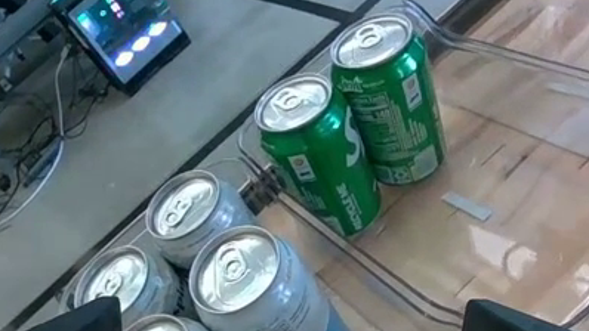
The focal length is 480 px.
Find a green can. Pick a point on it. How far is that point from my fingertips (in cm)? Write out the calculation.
Where the fingertips would meet: at (293, 323), depth ≈ 11.0 cm
Green can: at (378, 50), depth ≈ 31.4 cm
Forward = object depth - fingertip depth = 31.4 - 11.0 = 20.4 cm
Right of the fingertips ≈ 7.5 cm
Down from the fingertips ≈ -14.3 cm
Straight-line distance = sqrt(forward^2 + right^2 + down^2) = sqrt(20.4^2 + 7.5^2 + (-14.3)^2) = 26.0 cm
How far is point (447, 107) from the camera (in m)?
0.43
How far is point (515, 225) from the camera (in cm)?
33.8
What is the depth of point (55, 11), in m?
2.28
